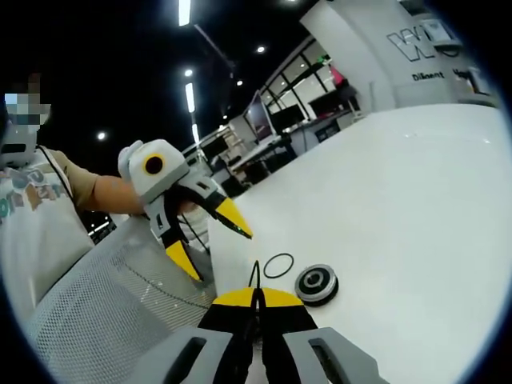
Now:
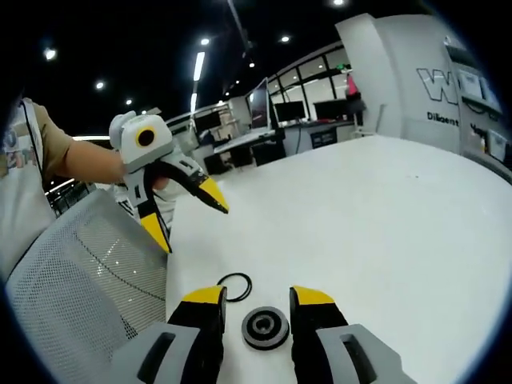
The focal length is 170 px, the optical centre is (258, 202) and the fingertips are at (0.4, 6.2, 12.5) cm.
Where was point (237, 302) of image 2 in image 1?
[282, 276]
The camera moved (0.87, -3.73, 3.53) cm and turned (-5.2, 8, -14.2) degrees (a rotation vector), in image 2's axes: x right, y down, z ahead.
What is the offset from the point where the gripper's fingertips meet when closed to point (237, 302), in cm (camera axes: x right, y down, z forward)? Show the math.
Match in image 1: (282, 276)
Lens distortion: too large to triangulate
Depth by eye ≈ 16.5 cm
Right of the camera ≈ -2.3 cm
Down from the camera ≈ 11.2 cm
Offset = (right, down, depth) − fingertips = (-2.3, 11.2, 16.5) − (0.4, 6.2, 12.5) = (-2.7, 5.0, 4.0) cm
Would closing now pinch that exact spot? no
